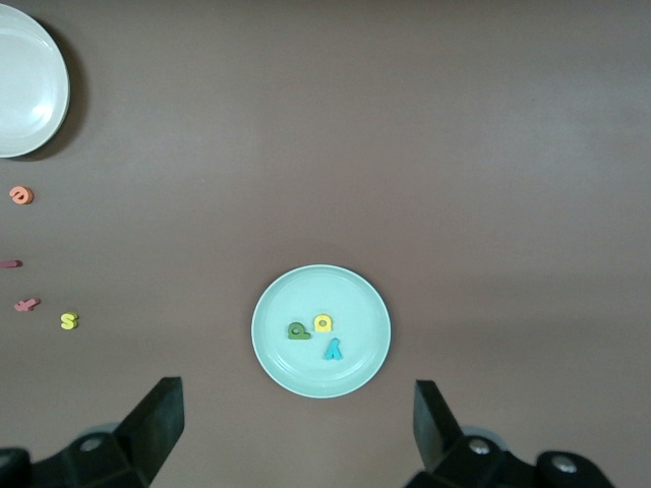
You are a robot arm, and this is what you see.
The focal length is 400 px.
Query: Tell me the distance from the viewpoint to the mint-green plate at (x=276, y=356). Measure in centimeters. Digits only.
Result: 58.5
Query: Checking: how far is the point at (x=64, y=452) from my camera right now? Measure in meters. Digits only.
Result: 0.104
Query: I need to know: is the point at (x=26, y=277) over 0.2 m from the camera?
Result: yes
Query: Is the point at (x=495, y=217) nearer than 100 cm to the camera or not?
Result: yes
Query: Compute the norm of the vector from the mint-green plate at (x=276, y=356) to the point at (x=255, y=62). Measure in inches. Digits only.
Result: 16.5
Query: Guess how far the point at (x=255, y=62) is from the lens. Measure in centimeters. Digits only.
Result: 54.0
